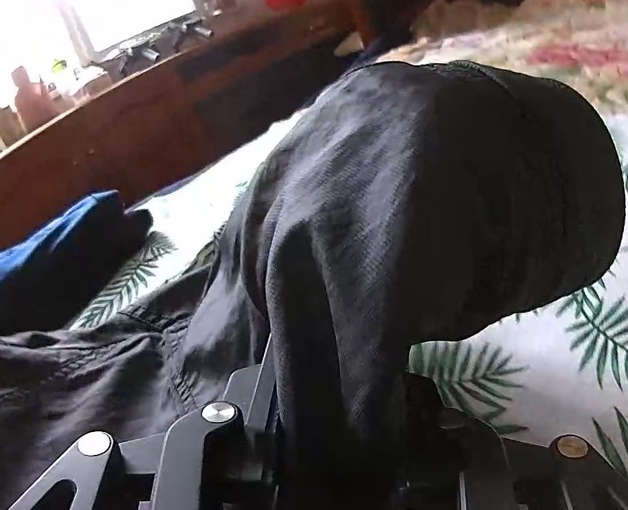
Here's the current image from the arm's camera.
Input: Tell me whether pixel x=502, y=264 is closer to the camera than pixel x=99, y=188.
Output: Yep.
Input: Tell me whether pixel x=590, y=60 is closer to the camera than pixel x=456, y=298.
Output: Nope.
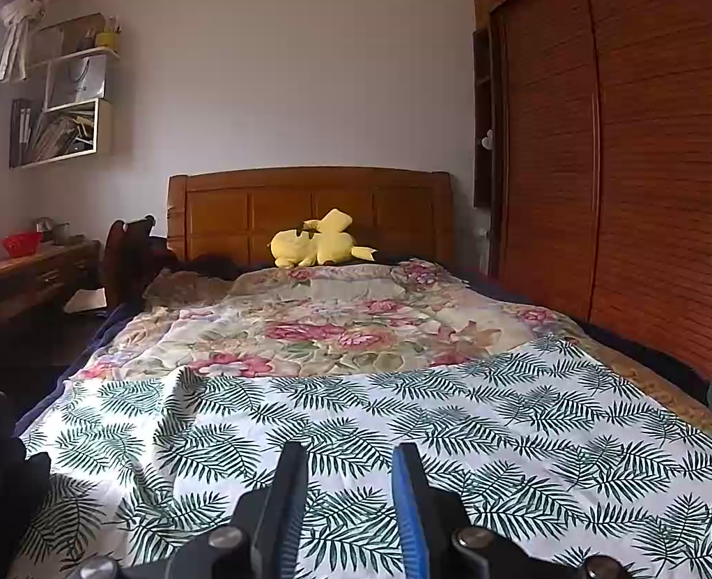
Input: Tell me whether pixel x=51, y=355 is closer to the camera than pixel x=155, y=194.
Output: Yep.
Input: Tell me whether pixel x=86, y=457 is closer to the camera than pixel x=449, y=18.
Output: Yep.
